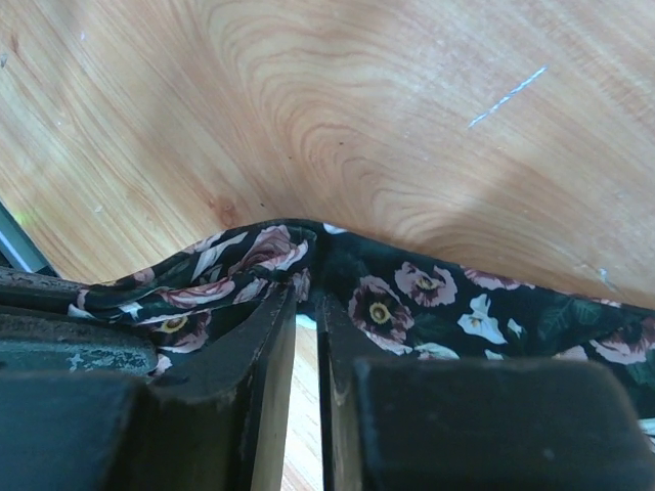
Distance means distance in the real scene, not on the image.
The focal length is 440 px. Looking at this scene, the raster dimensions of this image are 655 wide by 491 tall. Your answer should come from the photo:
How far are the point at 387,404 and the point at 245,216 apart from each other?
0.460 feet

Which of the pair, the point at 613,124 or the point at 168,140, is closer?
the point at 613,124

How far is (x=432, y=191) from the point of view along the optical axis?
131 mm

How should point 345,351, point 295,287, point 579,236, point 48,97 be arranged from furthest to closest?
1. point 48,97
2. point 295,287
3. point 579,236
4. point 345,351

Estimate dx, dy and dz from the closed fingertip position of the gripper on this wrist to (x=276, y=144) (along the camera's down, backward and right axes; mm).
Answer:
(-52, -1, -10)

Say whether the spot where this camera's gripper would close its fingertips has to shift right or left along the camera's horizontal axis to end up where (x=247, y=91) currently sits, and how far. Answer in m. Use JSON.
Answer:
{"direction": "left", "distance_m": 0.020}

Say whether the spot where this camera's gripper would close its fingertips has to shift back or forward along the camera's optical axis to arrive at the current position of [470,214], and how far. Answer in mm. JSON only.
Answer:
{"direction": "back", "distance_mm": 21}

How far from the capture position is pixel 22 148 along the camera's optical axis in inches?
8.45

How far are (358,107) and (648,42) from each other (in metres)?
0.072

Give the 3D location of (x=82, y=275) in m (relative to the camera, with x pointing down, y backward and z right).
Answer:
(0.016, -0.225, -0.127)

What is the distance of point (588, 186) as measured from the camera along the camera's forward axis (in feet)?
0.371

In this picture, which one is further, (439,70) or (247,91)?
(247,91)

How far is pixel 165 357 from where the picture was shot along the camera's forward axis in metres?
0.120

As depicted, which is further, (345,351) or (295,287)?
(295,287)

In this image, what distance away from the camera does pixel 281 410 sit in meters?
0.118

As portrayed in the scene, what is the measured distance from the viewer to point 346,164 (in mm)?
141

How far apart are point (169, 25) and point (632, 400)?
183 mm

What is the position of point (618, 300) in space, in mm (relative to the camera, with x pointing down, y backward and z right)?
(15, -118, 78)

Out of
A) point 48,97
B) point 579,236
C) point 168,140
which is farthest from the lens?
point 48,97

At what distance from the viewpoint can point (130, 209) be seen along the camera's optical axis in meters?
0.193

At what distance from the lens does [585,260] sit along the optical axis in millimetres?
119

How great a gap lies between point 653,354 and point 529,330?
0.028 meters

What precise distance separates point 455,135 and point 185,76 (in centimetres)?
9.9

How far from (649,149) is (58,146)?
0.226 meters

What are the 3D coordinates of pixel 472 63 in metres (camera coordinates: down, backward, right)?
(-0.048, -0.116, 0.038)

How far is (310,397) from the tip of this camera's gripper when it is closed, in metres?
0.054

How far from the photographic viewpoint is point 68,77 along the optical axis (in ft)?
0.607
